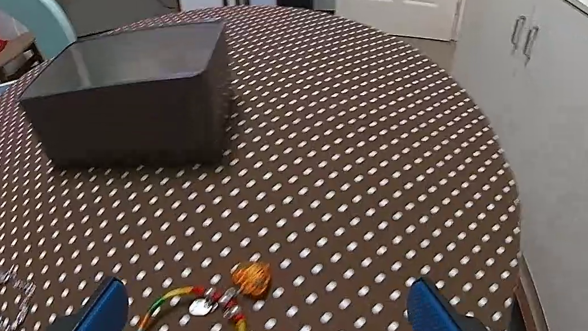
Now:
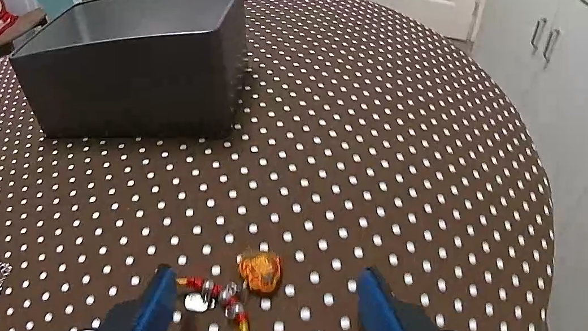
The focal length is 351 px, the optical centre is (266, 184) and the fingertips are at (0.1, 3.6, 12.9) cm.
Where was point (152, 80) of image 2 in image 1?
[148, 119]
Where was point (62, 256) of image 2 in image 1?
[81, 275]
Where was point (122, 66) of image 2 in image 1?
[120, 108]
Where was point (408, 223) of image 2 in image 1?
[379, 229]
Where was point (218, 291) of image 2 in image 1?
[218, 297]
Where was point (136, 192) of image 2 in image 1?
[142, 215]
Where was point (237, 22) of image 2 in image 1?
[221, 59]
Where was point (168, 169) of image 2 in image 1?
[169, 194]
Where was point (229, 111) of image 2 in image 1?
[219, 140]
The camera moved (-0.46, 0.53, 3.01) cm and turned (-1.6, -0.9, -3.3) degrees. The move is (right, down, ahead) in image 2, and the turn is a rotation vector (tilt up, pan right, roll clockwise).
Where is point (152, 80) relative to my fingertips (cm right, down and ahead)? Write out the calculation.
Match in image 1: (148, 119)
Lens distortion: too large to triangulate
Depth ~ 17.9 cm
Right of the camera ~ -6.3 cm
Down from the camera ~ -5.7 cm
Offset = (right, down, depth) - fingertips = (-6.3, -5.7, 17.9) - (0.1, 3.6, 12.9) = (-6.4, -9.3, 5.0) cm
Would closing now pinch that exact spot? no
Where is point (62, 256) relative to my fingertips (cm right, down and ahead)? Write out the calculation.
Match in image 1: (81, 275)
Lens distortion: noticeable, but triangulation still works here
Without the rotation = (81, 275) rotated by (1.6, 0.9, 3.3) degrees = (85, 253)
Parallax in x = 85 - 62 = 23 px
Pixels from centre = 85 - 266 = -181 px
Depth = (focal length * move right - pixels from centre * move ahead) / parallax = (351 * (-0.46) - (-181) * 3.01) / 23 = (-161.46 - (-544.81)) / 23 = 383.35 / 23 = 16.7 cm
Right of the camera ~ -11.2 cm
Down from the camera ~ 4.0 cm
Offset = (right, down, depth) - fingertips = (-11.2, 4.0, 16.7) - (0.1, 3.6, 12.9) = (-11.3, 0.4, 3.8) cm
Would closing now pinch that exact spot? no
